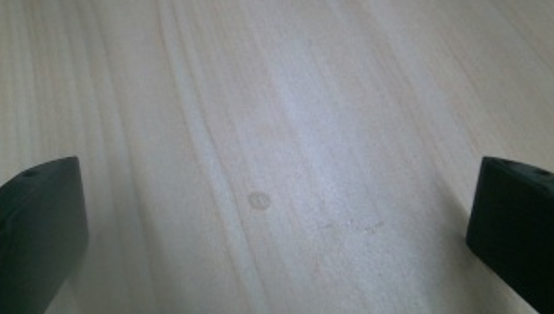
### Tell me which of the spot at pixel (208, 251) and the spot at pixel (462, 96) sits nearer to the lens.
The spot at pixel (208, 251).

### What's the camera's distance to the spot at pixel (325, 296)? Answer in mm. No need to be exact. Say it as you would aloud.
Ninety-one millimetres.

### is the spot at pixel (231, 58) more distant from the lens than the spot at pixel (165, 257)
Yes.

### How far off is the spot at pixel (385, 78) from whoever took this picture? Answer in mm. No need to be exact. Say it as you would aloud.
One hundred twenty-one millimetres.

